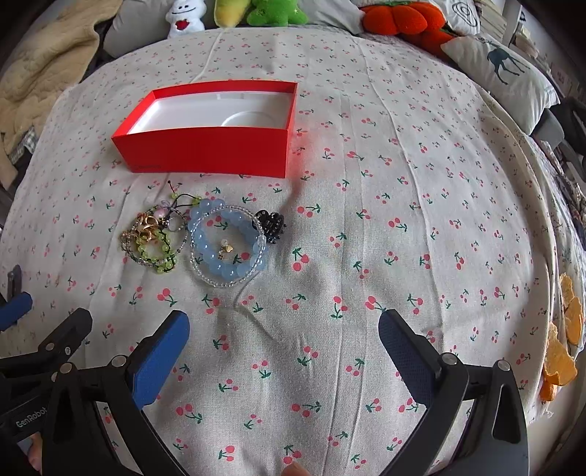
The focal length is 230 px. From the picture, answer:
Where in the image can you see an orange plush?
[399, 18]

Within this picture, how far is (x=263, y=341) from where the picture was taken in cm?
13.6

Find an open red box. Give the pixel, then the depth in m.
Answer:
[205,152], 0.176 m

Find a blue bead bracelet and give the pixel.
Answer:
[227, 264]

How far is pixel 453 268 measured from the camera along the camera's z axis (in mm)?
166

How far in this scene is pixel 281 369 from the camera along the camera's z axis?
0.129m

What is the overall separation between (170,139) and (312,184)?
13.4cm

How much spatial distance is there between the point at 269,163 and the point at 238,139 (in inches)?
1.41

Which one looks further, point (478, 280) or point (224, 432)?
point (478, 280)

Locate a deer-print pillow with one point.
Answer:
(502,66)

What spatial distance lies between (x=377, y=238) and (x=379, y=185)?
58 mm

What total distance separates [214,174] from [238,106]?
0.079 m

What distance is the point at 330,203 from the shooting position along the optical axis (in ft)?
0.608

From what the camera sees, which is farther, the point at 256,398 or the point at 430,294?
the point at 430,294

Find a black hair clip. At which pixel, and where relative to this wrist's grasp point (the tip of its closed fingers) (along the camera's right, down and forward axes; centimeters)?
(271, 223), offset (-1.3, -5.5, 3.7)

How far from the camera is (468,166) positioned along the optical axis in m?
0.215

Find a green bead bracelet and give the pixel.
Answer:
[160,260]

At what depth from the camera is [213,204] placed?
0.185 metres

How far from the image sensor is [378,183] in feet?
0.644

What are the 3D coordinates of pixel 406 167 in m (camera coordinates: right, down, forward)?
(0.128, -0.086, 0.207)

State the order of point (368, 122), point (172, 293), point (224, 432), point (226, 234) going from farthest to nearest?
point (368, 122)
point (226, 234)
point (172, 293)
point (224, 432)

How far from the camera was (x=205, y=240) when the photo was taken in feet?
0.569

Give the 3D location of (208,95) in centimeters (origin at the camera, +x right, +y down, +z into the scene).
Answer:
(-8.8, -17.0, 19.8)
